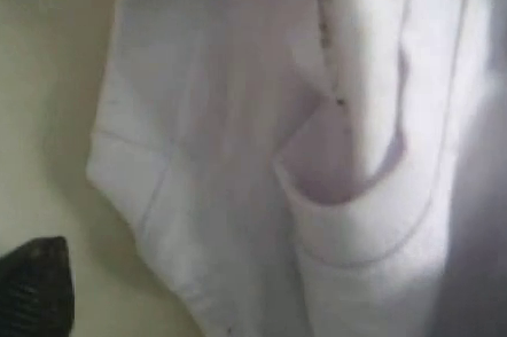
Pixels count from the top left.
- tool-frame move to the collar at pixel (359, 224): 1.1cm to the right, 1.7cm up and 0.6cm back.
